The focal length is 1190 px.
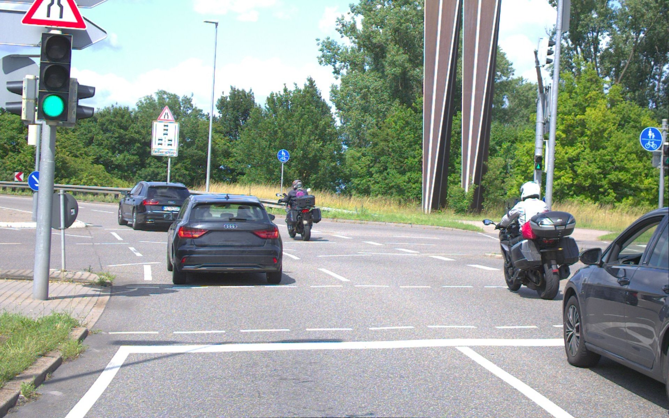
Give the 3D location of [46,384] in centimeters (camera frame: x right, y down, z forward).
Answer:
(-222, 139, 929)

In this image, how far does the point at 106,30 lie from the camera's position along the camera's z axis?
15.7 metres

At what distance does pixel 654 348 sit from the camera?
8.31 m

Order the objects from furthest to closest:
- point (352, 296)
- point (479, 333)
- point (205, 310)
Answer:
point (352, 296), point (205, 310), point (479, 333)

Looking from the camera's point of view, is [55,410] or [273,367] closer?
[55,410]

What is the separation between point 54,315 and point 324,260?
11538 mm

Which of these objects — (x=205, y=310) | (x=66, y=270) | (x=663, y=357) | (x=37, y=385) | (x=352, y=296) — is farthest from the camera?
(x=66, y=270)

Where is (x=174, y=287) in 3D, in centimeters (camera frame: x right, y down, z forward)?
(-240, 126, 1821)

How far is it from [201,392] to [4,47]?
770cm

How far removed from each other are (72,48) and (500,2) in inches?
1716

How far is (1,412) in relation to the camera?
7.83 meters

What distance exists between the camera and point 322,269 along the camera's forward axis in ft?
73.6

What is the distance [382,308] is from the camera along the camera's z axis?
15.5 meters

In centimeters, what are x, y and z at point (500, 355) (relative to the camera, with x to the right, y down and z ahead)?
(157, 140, 1116)

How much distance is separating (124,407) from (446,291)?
10.3 m

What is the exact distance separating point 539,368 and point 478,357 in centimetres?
72

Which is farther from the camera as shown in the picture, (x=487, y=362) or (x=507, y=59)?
(x=507, y=59)

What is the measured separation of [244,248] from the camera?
17.9 metres

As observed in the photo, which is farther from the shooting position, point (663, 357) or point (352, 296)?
point (352, 296)

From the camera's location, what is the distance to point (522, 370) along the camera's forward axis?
33.7 feet

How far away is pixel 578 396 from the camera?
8.92 metres

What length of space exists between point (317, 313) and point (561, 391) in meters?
5.94

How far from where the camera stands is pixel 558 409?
8.39 metres
